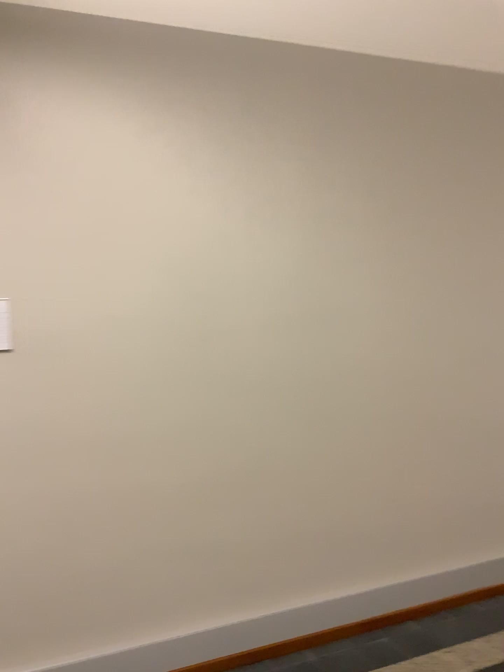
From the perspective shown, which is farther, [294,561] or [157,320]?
[294,561]

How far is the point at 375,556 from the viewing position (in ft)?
9.66

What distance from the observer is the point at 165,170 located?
2600mm

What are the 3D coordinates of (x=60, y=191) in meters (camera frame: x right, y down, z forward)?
(-0.83, -0.59, 2.42)

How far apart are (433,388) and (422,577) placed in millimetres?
1019

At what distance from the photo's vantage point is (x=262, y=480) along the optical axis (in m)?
2.72

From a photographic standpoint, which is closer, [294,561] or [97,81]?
[97,81]

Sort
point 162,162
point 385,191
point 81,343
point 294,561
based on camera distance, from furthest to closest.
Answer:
point 385,191
point 294,561
point 162,162
point 81,343

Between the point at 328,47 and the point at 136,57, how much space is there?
1.03 meters

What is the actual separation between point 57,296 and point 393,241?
5.81 feet

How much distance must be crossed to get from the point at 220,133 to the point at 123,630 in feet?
7.64

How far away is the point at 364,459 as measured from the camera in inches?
116

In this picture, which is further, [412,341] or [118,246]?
[412,341]

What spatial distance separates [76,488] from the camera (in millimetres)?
2408

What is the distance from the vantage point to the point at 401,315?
306 centimetres

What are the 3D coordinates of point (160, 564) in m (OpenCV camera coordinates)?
(-0.41, 1.07, 2.54)

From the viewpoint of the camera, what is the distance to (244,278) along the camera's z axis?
272 centimetres

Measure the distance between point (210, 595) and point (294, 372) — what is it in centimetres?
112

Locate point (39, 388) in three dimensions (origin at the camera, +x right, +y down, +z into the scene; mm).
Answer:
(-894, 253, 2359)

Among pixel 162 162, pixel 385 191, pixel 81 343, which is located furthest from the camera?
pixel 385 191

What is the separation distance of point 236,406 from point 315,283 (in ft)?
2.45

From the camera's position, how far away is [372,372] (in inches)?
117

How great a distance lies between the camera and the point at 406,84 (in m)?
3.12
